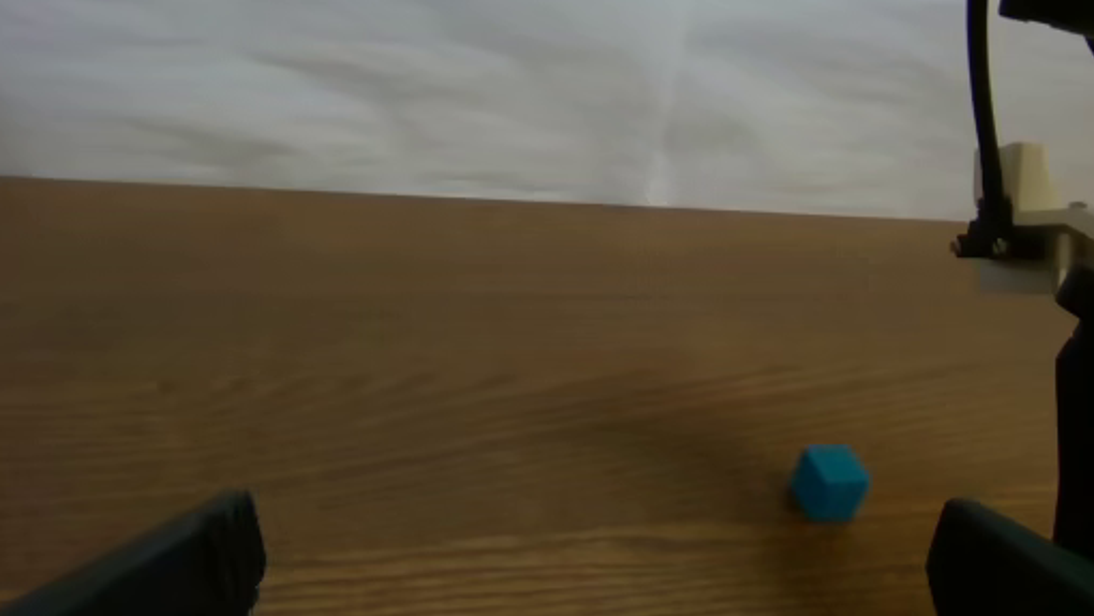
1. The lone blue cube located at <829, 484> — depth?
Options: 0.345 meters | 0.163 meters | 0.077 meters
0.345 meters
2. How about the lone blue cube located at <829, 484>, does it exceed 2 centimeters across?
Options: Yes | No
Yes
